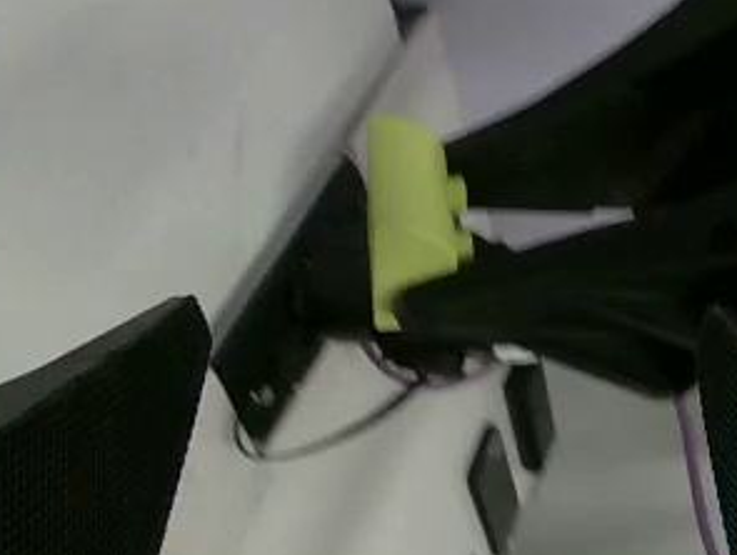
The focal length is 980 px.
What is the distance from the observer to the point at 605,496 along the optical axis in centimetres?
134.4

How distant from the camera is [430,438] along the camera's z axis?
0.89 meters

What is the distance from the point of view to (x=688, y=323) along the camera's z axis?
228 millimetres

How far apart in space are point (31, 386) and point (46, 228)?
367 millimetres

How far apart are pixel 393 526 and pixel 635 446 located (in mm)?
525

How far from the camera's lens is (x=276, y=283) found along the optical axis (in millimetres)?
624

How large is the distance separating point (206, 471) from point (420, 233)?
39.9 cm

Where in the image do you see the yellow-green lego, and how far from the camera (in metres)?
(413, 216), 0.224 metres

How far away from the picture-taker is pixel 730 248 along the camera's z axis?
19.9 centimetres

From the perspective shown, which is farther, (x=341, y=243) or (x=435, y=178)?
(x=341, y=243)

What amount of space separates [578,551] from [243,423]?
38.86 inches

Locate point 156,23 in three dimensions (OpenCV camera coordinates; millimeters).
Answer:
(-109, -133, 515)

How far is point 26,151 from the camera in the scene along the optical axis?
44.6 centimetres

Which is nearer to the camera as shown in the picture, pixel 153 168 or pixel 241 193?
pixel 153 168

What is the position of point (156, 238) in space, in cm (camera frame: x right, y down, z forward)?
(-11.0, -2.1, 53.0)

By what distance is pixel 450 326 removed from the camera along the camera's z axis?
0.24 m

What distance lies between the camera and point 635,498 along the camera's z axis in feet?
4.35
